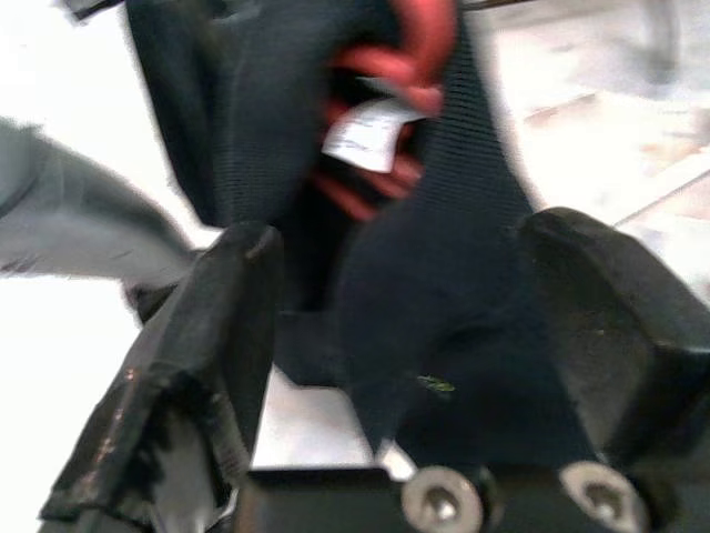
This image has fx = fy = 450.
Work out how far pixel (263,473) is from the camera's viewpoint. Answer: 5.8 centimeters
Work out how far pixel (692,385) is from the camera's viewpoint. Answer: 6.0 centimeters
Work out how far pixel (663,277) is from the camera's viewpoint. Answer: 6.9 centimeters
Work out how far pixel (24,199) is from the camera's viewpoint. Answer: 28.0 centimeters
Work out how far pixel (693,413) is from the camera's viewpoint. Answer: 6.1 centimeters
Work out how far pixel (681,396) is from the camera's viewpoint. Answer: 6.2 centimeters
